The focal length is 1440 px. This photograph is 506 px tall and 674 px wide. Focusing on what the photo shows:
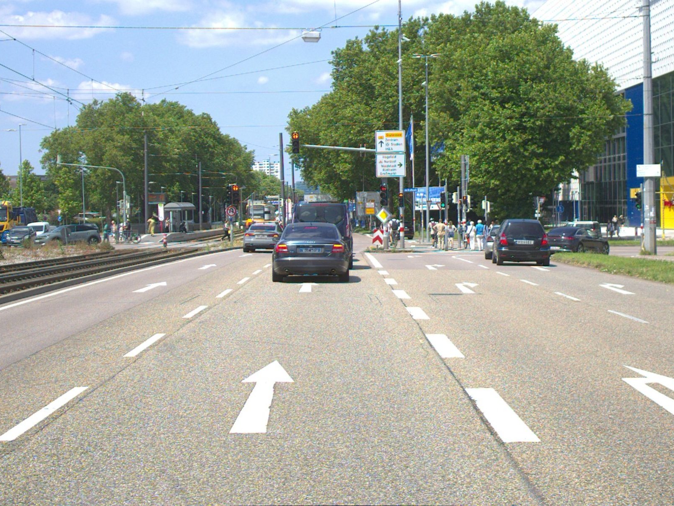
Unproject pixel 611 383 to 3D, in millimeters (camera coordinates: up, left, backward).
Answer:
(-1191, -2529, -13279)

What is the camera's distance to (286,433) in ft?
33.1

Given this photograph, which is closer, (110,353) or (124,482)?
(124,482)

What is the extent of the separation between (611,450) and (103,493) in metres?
3.38

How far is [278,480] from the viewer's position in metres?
8.36

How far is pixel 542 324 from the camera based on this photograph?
20.4 metres

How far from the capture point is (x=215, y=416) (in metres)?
11.0

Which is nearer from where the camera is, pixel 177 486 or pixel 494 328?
pixel 177 486

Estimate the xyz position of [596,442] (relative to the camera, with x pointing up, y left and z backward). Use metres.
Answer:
(-1.26, -1.74, -9.68)

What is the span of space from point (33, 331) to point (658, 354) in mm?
8169

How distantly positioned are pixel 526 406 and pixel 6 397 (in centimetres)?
434

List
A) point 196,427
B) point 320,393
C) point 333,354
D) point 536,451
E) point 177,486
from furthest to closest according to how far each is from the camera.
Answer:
1. point 333,354
2. point 320,393
3. point 196,427
4. point 536,451
5. point 177,486

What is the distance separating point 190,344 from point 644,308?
10560 mm

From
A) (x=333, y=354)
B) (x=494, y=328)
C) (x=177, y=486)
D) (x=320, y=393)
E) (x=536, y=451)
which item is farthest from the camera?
(x=494, y=328)

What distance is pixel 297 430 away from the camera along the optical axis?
10355 millimetres

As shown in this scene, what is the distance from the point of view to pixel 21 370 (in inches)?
565

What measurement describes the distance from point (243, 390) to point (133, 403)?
1.17 m

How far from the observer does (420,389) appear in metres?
12.8

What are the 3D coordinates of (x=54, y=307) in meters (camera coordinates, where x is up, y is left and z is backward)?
(-0.90, 4.72, -24.12)

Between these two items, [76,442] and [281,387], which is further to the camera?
[281,387]

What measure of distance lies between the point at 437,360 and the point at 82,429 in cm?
572

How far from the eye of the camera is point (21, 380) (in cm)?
1347

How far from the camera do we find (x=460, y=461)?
883 centimetres
